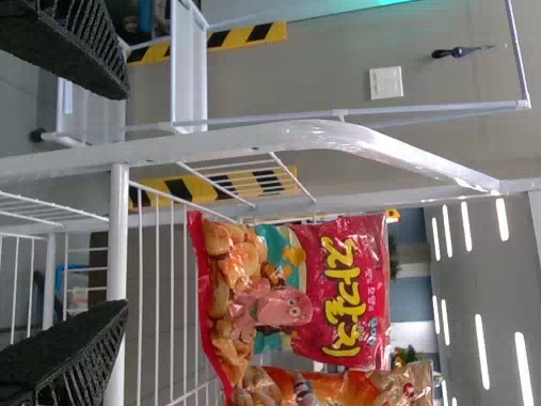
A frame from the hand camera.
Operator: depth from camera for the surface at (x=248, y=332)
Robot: around 0.397 m
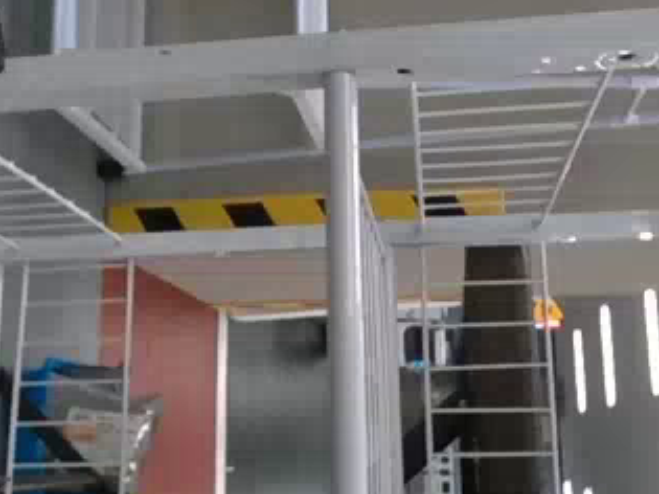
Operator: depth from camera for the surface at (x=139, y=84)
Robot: around 0.293 m
